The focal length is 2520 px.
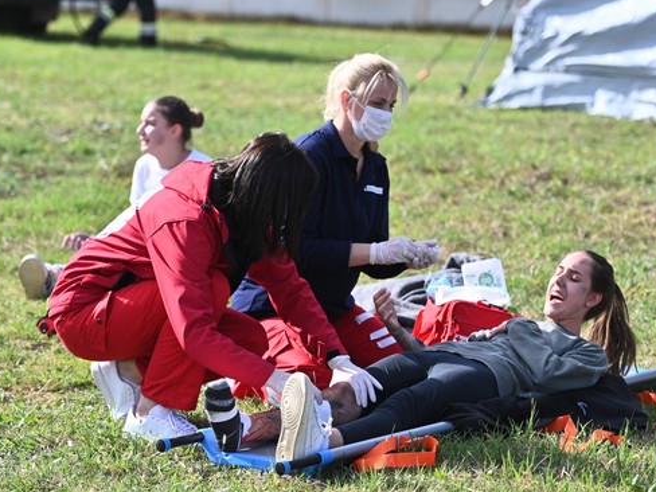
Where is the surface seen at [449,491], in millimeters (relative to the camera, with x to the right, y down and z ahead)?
(345, 697, 7170)

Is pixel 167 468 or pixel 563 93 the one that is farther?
pixel 563 93

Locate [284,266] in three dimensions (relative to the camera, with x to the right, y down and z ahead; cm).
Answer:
(-15, 7, 856)

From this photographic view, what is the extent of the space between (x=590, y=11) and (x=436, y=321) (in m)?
12.7

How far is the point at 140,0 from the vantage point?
3281 cm

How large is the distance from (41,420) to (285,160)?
1.49 m

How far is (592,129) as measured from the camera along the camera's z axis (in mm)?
20353

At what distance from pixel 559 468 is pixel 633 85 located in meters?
15.0

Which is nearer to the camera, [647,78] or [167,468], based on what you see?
[167,468]

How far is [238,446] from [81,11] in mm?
41197

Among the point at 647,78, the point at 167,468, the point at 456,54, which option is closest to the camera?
the point at 167,468

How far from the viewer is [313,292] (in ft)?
30.7

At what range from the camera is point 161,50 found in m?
31.9

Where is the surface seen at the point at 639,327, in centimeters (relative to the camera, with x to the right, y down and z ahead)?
(141, 37, 1141)

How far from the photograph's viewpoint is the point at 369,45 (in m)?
39.2

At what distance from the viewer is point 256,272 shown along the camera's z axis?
8.61m

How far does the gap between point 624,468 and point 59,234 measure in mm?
7274

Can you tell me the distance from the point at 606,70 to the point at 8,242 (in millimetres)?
9523

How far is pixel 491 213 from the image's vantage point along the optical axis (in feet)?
50.7

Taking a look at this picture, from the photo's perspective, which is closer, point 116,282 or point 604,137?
point 116,282

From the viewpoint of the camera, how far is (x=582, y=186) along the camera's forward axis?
16.6m

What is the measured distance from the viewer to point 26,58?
27514mm

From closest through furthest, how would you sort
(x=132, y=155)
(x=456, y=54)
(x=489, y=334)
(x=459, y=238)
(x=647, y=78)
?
(x=489, y=334), (x=459, y=238), (x=132, y=155), (x=647, y=78), (x=456, y=54)
